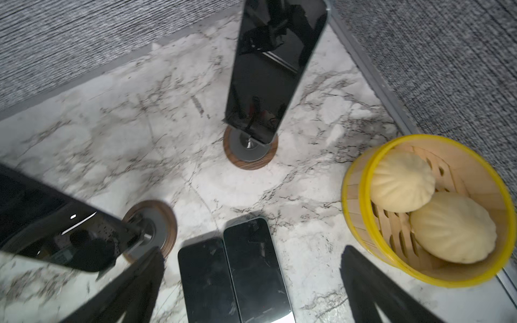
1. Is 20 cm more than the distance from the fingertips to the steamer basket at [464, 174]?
no
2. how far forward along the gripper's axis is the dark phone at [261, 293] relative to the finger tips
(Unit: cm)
Approx. 8.1 cm.
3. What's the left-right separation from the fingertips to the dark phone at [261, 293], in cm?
About 1.6 cm right.
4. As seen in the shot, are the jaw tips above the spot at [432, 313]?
Yes.
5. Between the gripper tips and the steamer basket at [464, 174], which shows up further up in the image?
The steamer basket at [464, 174] is further up in the image.
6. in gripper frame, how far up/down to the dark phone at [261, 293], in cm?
Move 18.5 cm down.
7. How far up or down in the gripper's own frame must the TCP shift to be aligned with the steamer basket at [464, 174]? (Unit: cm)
The gripper should go 4.0 cm down.
